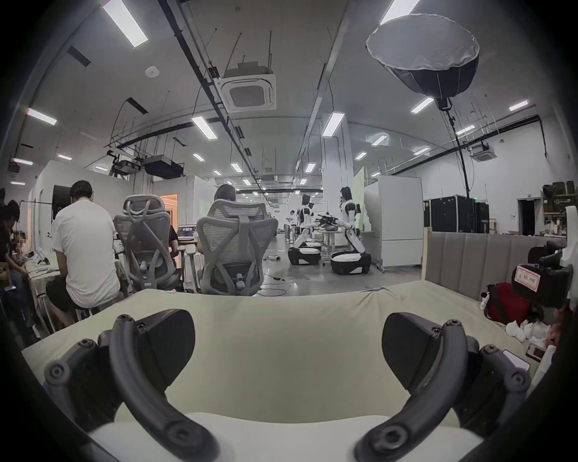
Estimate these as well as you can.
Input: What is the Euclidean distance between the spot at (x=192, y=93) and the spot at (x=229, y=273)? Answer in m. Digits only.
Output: 4.67
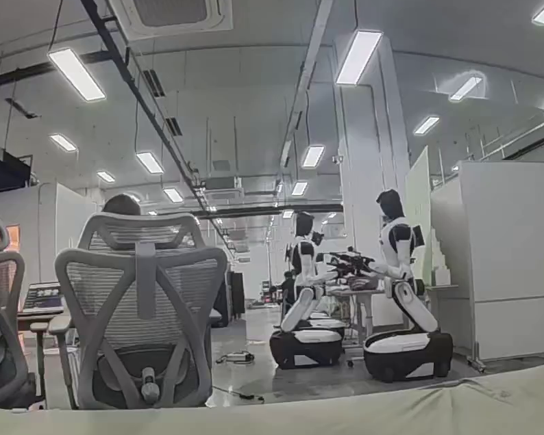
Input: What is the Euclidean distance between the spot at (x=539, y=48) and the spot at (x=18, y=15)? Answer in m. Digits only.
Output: 8.18
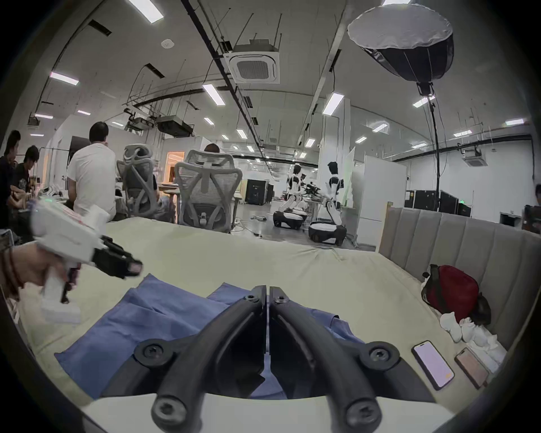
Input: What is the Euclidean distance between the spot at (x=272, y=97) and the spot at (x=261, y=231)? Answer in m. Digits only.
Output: 5.61
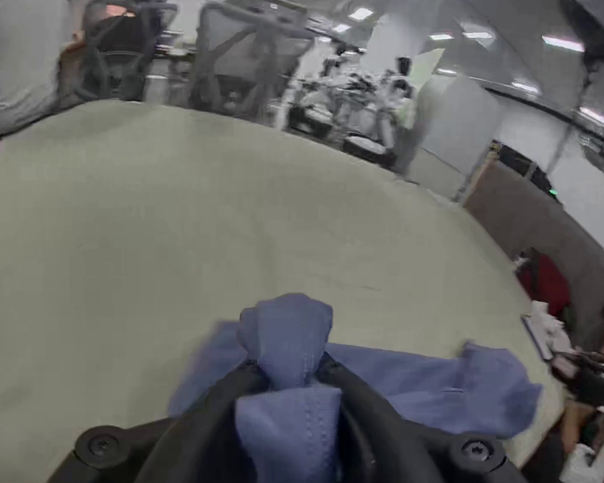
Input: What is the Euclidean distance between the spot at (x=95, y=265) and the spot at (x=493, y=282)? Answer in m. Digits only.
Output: 0.89
